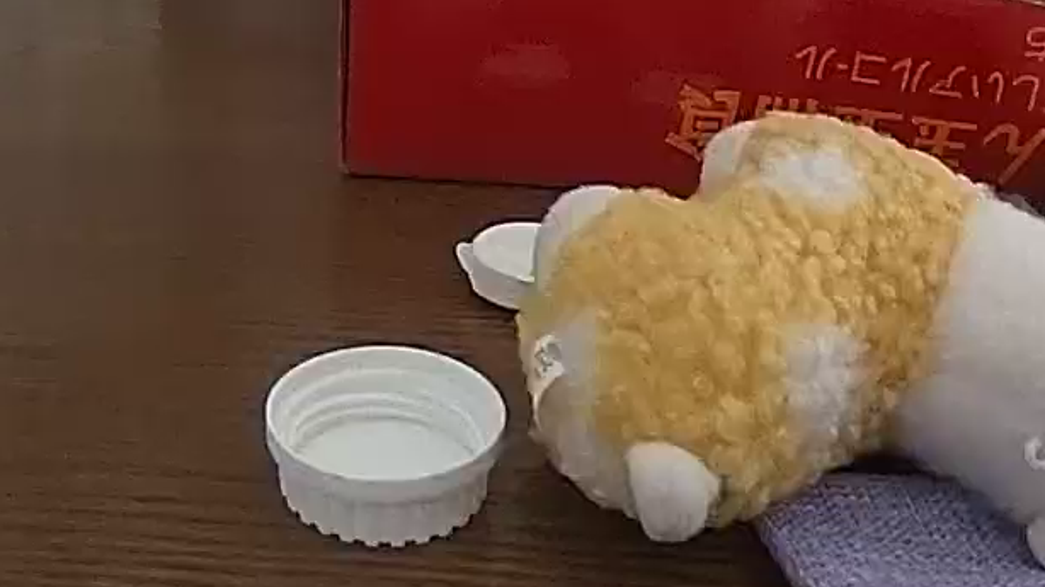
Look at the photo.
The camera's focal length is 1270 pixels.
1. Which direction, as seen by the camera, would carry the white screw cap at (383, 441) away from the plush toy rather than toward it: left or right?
Left.
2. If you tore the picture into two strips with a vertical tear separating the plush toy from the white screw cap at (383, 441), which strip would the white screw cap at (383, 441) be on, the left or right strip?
Left.
